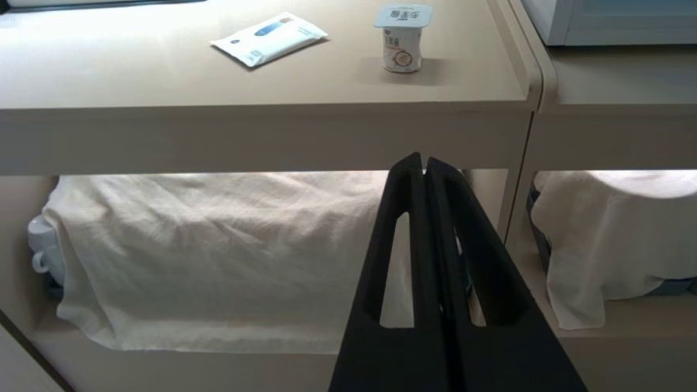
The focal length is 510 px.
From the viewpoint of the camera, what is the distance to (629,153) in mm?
575

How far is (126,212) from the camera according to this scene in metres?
0.91

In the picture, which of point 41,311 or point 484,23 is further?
point 41,311

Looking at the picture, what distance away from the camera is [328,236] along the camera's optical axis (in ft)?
2.81

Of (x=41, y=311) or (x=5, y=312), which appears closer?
(x=5, y=312)

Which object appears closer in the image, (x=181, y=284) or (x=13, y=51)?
(x=13, y=51)

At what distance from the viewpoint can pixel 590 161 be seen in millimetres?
593

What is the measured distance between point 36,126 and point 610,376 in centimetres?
102.6

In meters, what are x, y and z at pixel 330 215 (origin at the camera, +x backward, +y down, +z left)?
(-0.857, 0.032, 0.029)

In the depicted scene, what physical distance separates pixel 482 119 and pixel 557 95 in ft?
0.28

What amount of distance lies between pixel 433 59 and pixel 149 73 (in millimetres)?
342

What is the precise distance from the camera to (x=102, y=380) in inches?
40.24

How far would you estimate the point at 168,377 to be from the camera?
39.13 inches

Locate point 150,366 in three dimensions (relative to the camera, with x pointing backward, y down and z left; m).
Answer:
(-0.967, 0.317, 0.368)

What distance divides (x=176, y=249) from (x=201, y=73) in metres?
0.39

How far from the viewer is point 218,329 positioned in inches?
36.11

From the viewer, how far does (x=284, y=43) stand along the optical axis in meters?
0.65

